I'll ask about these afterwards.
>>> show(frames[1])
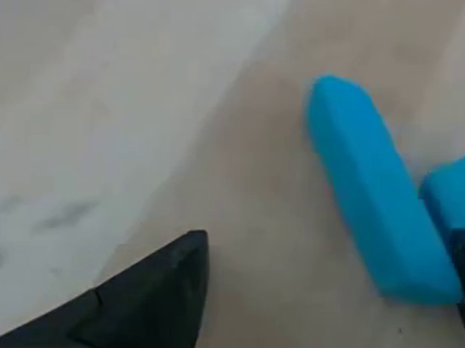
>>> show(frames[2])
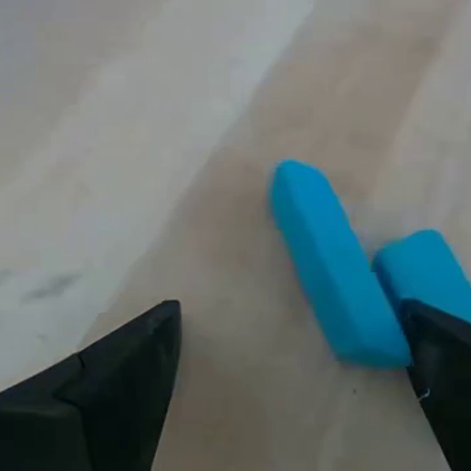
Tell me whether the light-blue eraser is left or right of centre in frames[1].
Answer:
Right.
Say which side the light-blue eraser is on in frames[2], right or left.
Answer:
Right.
